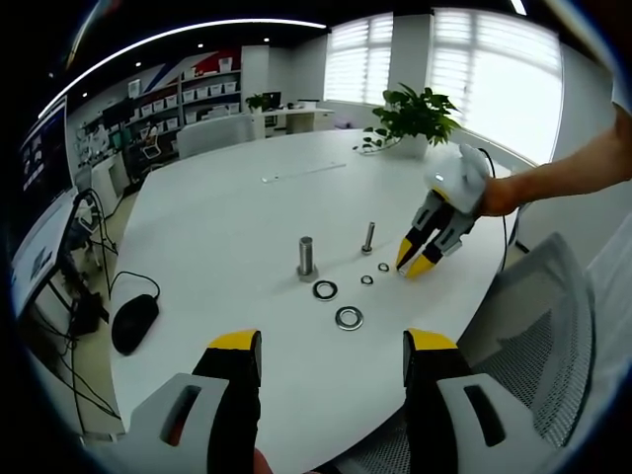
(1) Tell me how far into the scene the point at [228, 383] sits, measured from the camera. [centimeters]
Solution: 6.1
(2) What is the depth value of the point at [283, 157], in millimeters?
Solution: 755
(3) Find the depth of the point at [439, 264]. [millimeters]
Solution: 344
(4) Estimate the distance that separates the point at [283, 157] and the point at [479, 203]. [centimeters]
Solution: 70.4
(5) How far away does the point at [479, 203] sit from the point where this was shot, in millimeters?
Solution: 223
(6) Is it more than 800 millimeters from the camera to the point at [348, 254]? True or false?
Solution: false
